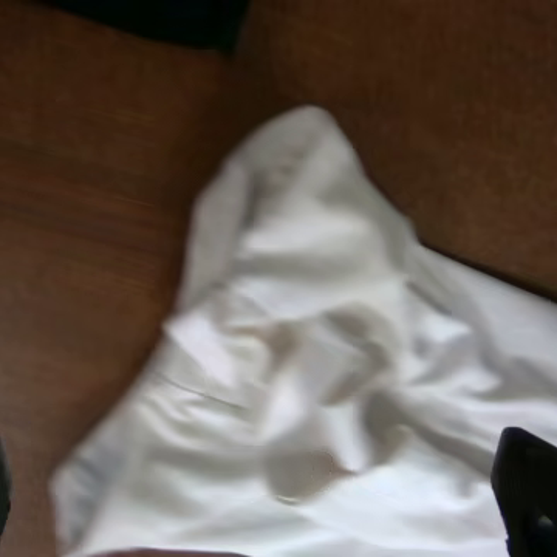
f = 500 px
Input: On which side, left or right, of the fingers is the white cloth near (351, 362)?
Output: right
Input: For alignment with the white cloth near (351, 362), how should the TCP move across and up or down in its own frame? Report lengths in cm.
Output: right: 4.9, down: 7.4
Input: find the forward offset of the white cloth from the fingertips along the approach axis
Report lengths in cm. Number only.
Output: 13.6
